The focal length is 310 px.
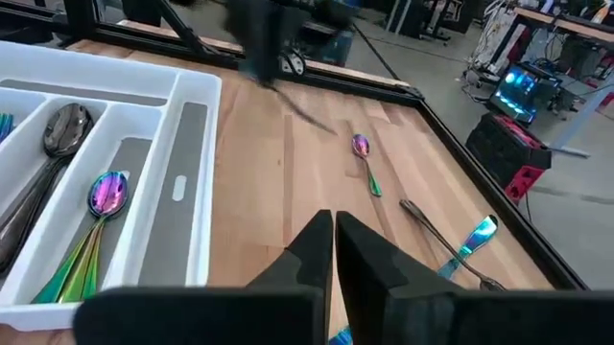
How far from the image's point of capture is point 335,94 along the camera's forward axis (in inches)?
26.68

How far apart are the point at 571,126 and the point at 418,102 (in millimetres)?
3029

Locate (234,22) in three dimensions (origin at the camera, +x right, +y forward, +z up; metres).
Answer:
(-0.066, 0.284, 0.137)

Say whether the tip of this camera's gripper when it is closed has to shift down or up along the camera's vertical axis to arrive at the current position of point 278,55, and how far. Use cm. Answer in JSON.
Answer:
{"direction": "up", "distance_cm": 12.8}

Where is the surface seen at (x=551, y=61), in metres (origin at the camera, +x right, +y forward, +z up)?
(2.496, 3.128, 1.120)

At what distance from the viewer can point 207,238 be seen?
9.33 inches

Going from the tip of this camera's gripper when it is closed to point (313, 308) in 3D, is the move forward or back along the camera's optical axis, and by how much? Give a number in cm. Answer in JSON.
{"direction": "back", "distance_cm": 7.5}

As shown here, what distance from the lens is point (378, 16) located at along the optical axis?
491.2 centimetres

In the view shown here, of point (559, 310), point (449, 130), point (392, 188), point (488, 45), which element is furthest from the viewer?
point (488, 45)

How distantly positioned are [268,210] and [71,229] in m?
0.179

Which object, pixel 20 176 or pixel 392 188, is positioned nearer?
pixel 20 176

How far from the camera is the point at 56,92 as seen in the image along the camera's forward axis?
0.428 meters

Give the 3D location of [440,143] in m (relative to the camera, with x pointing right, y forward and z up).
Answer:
(0.261, 0.599, 0.055)

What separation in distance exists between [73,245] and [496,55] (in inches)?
175.80

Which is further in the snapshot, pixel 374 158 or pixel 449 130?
pixel 449 130

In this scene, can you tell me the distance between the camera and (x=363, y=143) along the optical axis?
1.633ft

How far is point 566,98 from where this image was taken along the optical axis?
301.6 centimetres

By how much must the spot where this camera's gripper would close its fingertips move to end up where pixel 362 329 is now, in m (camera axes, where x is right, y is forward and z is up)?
(0.003, -0.036, -0.019)

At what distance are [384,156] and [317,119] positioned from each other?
138 millimetres

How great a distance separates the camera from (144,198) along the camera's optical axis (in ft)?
0.929

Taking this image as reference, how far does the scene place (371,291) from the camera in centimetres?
6.6

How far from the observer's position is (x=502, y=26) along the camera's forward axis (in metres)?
3.591

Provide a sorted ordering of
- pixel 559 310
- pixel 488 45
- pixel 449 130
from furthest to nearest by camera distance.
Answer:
1. pixel 488 45
2. pixel 449 130
3. pixel 559 310

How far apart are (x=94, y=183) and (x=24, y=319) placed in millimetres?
130

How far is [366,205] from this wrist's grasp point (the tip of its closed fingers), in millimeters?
293

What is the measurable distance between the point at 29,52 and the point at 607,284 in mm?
2283

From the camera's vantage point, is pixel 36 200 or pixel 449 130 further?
pixel 449 130
